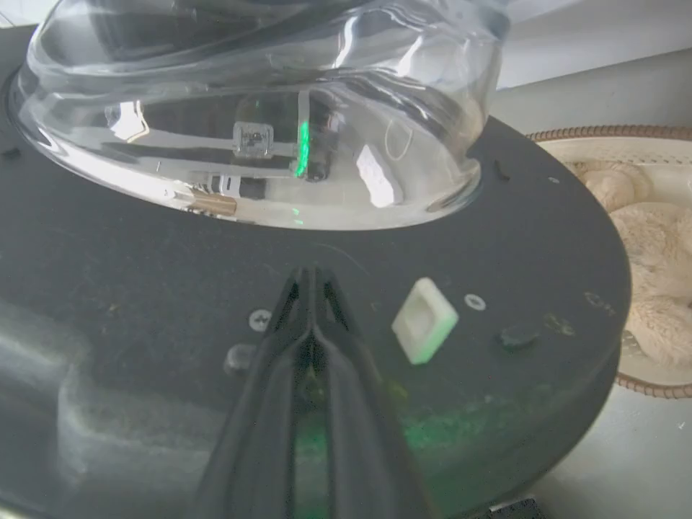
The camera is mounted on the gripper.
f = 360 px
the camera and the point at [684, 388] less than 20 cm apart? no
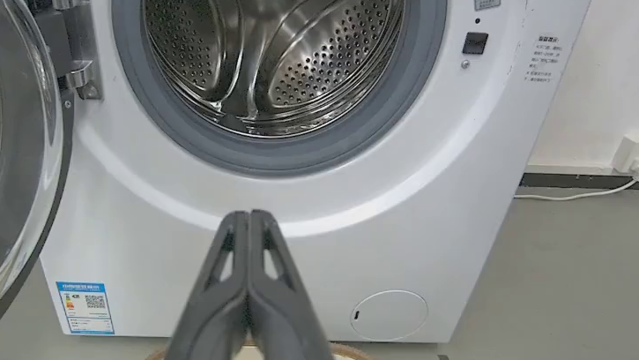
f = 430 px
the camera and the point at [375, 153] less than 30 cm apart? no
